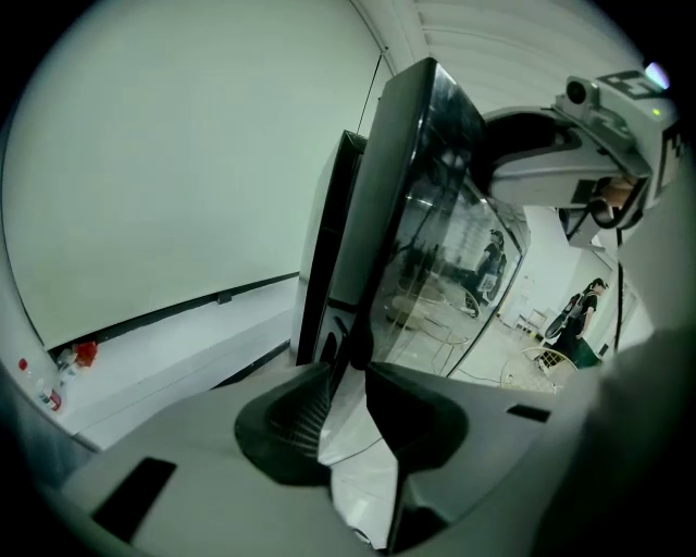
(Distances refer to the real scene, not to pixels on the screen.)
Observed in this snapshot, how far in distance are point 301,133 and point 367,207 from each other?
0.994 metres

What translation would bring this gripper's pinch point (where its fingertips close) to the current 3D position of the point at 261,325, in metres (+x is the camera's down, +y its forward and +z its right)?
(0.183, 0.680, -0.449)

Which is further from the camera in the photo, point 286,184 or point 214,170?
point 286,184

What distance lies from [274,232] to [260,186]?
258 mm

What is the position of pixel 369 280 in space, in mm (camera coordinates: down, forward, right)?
(0, 85, 12)

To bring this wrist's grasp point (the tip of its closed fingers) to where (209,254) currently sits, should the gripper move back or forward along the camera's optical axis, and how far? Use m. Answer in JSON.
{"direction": "forward", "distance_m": 0.480}

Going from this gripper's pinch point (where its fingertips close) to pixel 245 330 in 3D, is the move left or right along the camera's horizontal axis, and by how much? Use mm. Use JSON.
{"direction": "left", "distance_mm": 494}

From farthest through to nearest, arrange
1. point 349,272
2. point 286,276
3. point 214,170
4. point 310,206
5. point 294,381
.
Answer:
point 286,276, point 310,206, point 214,170, point 349,272, point 294,381

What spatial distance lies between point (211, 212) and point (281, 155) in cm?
43.4

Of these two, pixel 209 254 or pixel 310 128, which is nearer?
pixel 209 254

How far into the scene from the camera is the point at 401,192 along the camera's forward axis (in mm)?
69

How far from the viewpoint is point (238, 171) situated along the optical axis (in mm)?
544

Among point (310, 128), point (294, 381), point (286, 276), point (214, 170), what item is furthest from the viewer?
point (286, 276)

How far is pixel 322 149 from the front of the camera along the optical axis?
0.854 metres

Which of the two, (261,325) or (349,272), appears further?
(261,325)

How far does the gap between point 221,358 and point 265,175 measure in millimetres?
893

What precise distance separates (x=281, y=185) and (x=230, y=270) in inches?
19.81

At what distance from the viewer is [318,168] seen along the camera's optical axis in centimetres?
90.2

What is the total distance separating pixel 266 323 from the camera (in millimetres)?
821

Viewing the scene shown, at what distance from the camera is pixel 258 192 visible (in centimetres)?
66.7

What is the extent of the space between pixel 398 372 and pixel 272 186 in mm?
912

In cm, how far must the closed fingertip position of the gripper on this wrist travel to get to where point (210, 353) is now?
80.2

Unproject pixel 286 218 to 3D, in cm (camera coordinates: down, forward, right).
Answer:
(-36.0, 87.9, -34.1)

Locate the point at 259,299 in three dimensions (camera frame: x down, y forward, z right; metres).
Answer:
(0.112, 0.902, -0.511)

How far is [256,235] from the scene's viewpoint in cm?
75.8

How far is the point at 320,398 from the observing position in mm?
82

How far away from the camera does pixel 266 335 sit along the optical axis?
2.800ft
